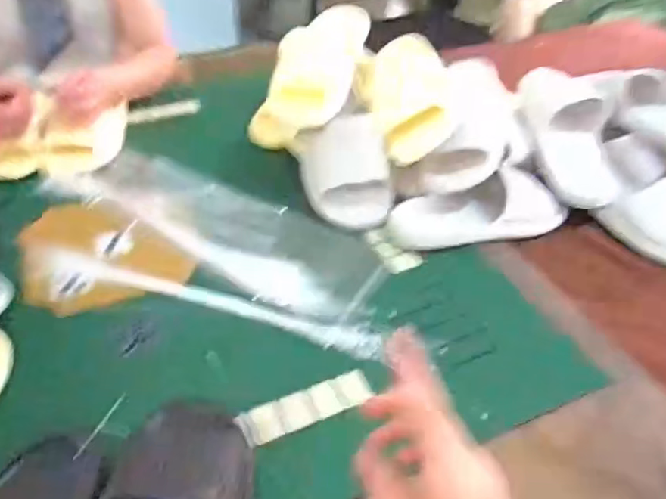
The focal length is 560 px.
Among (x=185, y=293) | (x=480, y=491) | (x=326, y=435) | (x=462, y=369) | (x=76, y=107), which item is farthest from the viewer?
(x=76, y=107)

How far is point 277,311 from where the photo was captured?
0.661 metres

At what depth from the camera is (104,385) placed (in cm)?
54.9

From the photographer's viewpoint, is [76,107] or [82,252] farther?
[76,107]

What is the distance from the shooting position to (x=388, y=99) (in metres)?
0.832

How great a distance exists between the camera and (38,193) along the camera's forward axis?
819 millimetres

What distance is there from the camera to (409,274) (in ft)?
2.305

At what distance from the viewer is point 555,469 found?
506 mm

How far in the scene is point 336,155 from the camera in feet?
2.560

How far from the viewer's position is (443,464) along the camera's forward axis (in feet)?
1.058

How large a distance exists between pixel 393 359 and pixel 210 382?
0.929 feet

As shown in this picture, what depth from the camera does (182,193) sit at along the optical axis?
0.824m

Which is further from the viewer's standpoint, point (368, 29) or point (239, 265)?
point (368, 29)

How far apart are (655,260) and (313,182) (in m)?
0.472

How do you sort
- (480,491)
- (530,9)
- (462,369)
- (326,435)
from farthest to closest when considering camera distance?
1. (530,9)
2. (462,369)
3. (326,435)
4. (480,491)

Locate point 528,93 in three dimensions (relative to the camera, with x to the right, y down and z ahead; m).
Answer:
(0.313, -0.250, 0.896)

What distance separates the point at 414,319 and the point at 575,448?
21.1cm

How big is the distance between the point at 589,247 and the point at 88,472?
663 mm

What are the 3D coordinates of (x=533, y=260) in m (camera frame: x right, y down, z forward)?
(0.271, 0.015, 0.756)

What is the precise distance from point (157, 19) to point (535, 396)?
3.568 ft

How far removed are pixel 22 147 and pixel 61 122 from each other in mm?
79

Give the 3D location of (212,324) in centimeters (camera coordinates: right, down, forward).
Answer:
(-13.9, 8.7, 64.4)

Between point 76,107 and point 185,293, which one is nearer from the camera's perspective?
point 185,293
